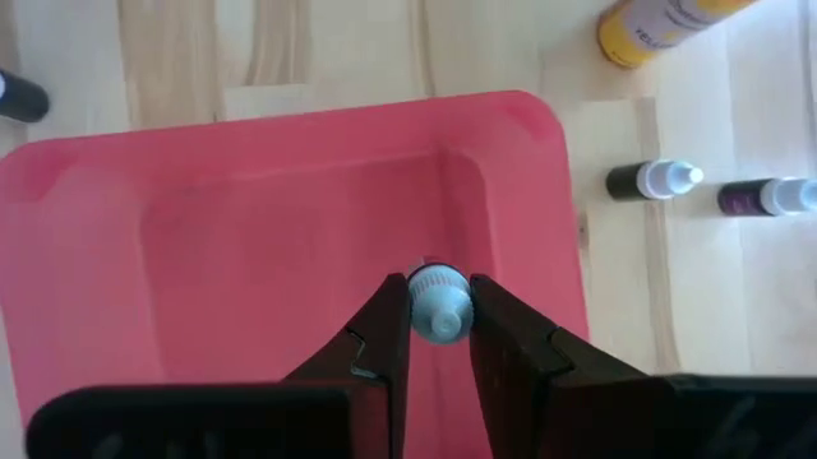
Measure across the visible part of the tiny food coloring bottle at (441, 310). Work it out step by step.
Actual span ~ 2.0 cm
Edge pixels: (438, 264), (444, 344)
Apparent span = sqrt((444 - 438)**2 + (344 - 264)**2) = 80 px
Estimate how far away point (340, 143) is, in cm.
19.9
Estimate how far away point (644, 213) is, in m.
0.22
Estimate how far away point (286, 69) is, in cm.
19.6
